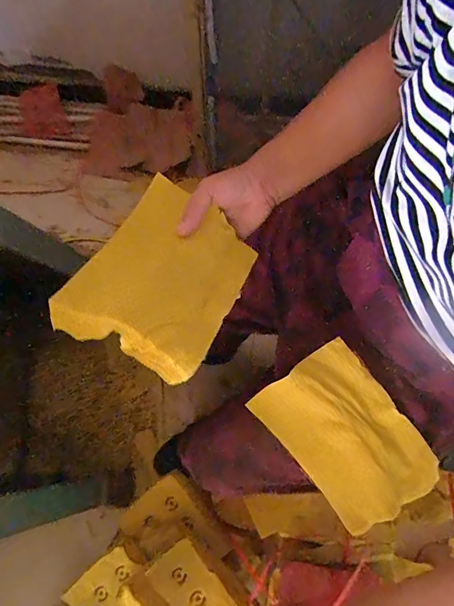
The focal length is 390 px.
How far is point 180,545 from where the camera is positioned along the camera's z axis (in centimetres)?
71.8

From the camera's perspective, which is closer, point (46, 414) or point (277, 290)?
point (277, 290)

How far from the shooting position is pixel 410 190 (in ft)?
1.023

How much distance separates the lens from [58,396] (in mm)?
927

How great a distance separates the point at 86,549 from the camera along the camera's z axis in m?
1.062

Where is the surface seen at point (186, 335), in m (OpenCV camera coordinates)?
(-0.036, 0.029, 0.349)

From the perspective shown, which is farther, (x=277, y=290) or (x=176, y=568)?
(x=176, y=568)

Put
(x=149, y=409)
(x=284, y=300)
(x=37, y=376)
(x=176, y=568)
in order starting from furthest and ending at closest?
(x=149, y=409)
(x=37, y=376)
(x=176, y=568)
(x=284, y=300)

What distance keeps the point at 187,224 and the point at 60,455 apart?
0.739 meters

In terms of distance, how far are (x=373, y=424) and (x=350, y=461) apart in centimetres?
5.2

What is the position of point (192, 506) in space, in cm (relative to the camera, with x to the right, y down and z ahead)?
(-7.3, 42.6, 82.5)

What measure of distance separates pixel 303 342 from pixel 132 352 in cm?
25.3

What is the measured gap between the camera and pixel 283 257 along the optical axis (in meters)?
0.532

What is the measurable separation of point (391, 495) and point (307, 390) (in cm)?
14.2

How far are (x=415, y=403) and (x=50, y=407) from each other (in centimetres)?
79.6

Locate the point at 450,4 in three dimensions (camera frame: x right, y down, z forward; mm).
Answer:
(139, -186, 245)

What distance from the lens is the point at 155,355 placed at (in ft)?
1.099

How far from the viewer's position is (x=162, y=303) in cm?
36.5

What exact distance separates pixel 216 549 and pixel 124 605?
214 millimetres

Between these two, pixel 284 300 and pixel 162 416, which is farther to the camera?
pixel 162 416

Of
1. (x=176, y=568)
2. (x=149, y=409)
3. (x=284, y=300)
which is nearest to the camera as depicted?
(x=284, y=300)

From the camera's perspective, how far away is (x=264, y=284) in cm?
53.5

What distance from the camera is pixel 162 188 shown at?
437 mm
